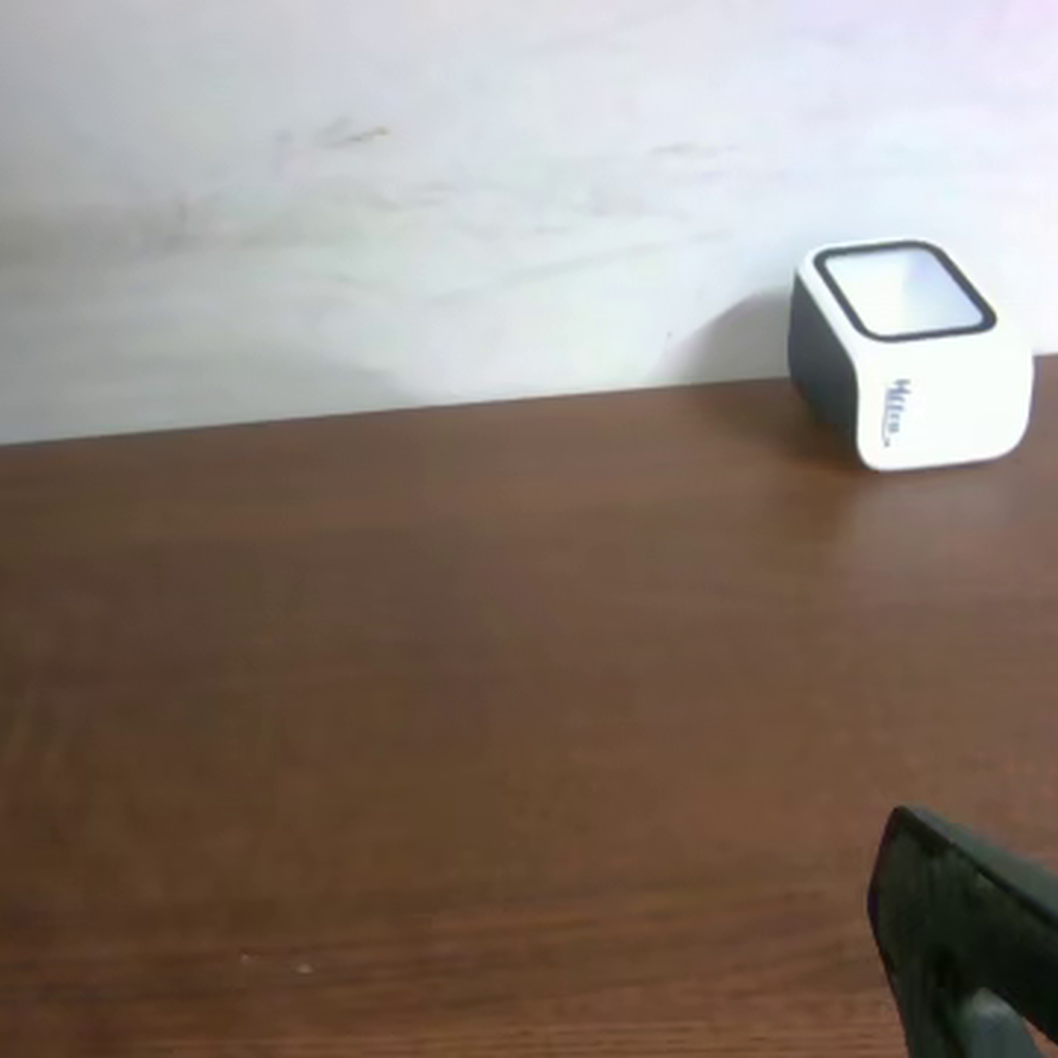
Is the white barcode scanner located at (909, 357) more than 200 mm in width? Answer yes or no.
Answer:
No
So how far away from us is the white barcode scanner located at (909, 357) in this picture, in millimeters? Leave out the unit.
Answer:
483
